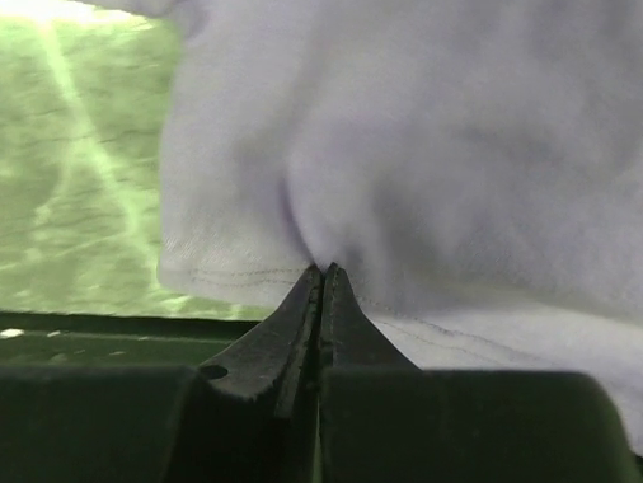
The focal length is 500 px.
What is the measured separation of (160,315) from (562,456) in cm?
14.9

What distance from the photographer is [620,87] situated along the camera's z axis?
0.118m

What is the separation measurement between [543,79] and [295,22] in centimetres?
6.1

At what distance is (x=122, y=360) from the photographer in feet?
0.570

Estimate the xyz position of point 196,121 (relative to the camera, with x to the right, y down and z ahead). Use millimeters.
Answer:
(-30, -29, 122)

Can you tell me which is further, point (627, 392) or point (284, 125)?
point (627, 392)

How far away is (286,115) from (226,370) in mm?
68

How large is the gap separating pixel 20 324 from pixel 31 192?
54 mm

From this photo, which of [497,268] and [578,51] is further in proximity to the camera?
[497,268]

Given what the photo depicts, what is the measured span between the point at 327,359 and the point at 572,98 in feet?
0.298

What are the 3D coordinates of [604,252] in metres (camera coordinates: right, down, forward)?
(0.083, 0.003, 0.142)

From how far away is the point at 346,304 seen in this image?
0.371 ft

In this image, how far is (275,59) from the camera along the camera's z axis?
0.373ft

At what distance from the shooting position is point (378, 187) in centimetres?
13.4

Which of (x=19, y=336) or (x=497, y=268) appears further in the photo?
(x=19, y=336)

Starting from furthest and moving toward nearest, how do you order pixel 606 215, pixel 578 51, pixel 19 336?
pixel 19 336 → pixel 606 215 → pixel 578 51

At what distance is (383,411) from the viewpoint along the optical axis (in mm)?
32

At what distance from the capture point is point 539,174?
13.3 centimetres

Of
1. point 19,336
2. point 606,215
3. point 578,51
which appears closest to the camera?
point 578,51

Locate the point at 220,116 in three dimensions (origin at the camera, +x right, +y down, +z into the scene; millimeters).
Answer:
(-24, -30, 121)

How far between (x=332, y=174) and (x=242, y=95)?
0.101ft

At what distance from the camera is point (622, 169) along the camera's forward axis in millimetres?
131

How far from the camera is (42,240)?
14.6 cm
